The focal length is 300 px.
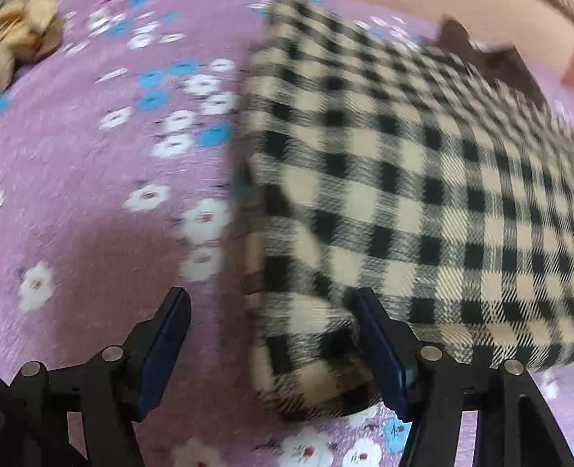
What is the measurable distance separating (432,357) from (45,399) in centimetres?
10.4

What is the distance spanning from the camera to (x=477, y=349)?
0.109 m

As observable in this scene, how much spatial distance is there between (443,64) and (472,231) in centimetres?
19.4

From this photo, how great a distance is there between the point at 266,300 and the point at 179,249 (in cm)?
5.8

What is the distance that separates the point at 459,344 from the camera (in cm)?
11.2

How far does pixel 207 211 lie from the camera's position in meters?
0.151

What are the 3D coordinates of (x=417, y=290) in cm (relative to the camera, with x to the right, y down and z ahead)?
(5.9, 2.6, 12.6)

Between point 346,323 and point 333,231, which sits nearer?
point 346,323

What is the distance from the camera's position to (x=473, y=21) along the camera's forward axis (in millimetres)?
367

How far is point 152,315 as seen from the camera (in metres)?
0.123

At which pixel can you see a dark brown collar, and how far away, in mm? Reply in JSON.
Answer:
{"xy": [494, 63], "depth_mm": 269}

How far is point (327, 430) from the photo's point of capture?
109mm

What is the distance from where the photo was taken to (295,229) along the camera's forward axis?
0.117 m

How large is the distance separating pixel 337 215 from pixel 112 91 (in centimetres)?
19.1

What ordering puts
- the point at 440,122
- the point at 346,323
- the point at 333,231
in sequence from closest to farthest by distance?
the point at 346,323 < the point at 333,231 < the point at 440,122

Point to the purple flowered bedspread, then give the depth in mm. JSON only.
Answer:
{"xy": [77, 205], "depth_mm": 140}

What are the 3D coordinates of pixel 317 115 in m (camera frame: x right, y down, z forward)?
(0.016, -0.058, 0.142)

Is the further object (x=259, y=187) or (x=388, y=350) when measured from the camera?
(x=259, y=187)

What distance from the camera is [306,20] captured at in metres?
0.180
